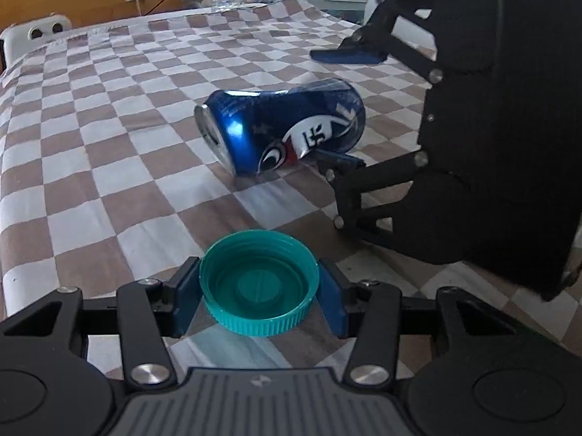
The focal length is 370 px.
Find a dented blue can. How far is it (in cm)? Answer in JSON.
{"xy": [283, 126], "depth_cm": 21.6}
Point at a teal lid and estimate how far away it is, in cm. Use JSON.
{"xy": [259, 282], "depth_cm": 14.7}
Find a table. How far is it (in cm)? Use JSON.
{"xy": [102, 136], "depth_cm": 29.6}
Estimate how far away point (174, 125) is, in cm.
31.2
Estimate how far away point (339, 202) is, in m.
0.203
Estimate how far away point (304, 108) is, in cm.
22.0
